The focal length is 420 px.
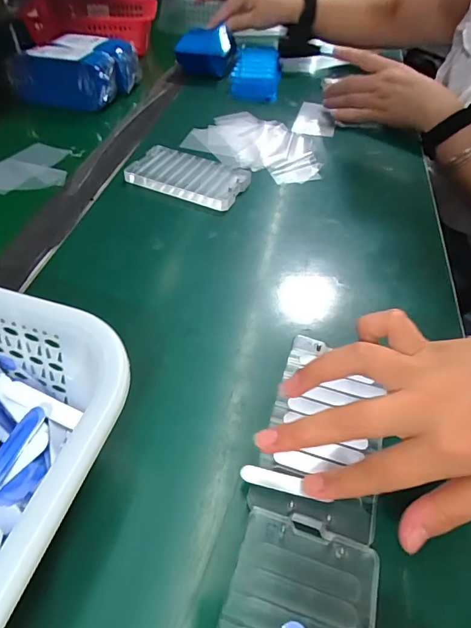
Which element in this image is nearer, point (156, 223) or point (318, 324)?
point (318, 324)

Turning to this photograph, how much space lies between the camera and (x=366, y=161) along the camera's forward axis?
1.646ft

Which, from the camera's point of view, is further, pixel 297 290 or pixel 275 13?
pixel 275 13

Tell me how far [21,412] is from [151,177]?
0.948ft

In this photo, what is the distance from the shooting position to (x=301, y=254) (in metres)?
0.38

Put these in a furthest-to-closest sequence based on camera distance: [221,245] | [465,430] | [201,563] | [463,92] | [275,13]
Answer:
[275,13]
[463,92]
[221,245]
[201,563]
[465,430]

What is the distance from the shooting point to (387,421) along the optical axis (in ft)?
0.67

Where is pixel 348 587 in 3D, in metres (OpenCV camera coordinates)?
(0.055, 0.132, 0.207)

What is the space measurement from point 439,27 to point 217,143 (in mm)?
583

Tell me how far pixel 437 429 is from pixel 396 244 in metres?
0.25

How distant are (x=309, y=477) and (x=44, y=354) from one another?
0.16 meters

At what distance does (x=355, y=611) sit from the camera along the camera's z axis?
201 mm

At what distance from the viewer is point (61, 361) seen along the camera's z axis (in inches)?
9.13

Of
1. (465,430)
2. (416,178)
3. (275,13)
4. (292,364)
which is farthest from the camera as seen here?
(275,13)

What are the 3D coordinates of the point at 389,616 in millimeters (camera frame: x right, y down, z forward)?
(76, 149, 211)

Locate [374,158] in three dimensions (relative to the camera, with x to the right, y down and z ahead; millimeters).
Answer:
(170, -189, 507)

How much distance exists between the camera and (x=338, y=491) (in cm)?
22.6

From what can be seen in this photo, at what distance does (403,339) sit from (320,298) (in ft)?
0.42

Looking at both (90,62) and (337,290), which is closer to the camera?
(337,290)

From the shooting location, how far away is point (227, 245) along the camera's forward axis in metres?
0.39

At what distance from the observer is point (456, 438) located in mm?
195

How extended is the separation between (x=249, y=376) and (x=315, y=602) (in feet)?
0.44

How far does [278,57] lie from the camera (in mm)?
655
